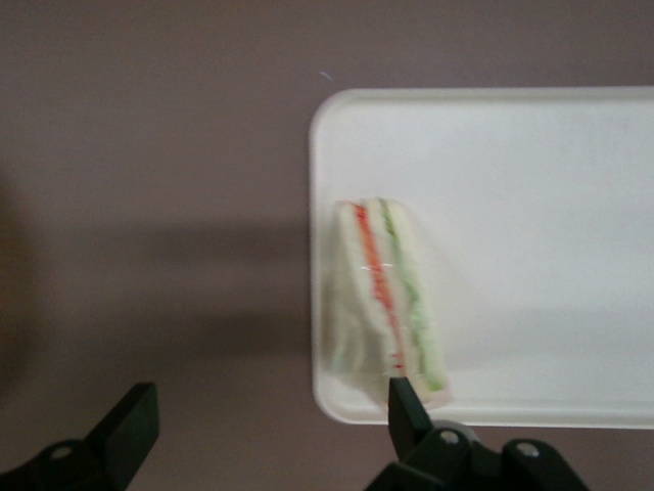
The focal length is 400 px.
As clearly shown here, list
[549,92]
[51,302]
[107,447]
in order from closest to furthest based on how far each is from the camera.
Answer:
1. [107,447]
2. [549,92]
3. [51,302]

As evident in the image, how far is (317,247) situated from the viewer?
315 millimetres

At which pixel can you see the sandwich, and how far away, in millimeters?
(383, 297), 274 millimeters

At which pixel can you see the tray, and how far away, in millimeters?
(511, 184), 299 millimeters

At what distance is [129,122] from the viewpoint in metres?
0.306

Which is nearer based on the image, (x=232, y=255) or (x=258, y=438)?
(x=232, y=255)

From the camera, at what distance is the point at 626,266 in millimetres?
307

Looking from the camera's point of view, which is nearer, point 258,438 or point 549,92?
point 549,92

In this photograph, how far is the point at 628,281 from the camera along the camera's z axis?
1.014ft

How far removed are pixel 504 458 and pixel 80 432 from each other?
394 millimetres

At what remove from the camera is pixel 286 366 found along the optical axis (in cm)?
33.9

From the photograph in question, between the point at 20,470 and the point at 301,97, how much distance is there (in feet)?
0.875

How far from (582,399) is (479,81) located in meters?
0.272

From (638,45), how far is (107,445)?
38.0cm

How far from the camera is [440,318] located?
322 mm

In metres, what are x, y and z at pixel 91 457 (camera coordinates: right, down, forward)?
(-0.060, 0.052, 0.099)

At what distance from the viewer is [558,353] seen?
1.061 ft

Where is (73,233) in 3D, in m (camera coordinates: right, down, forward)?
(-0.212, -0.014, 0.325)

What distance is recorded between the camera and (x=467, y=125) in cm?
29.2
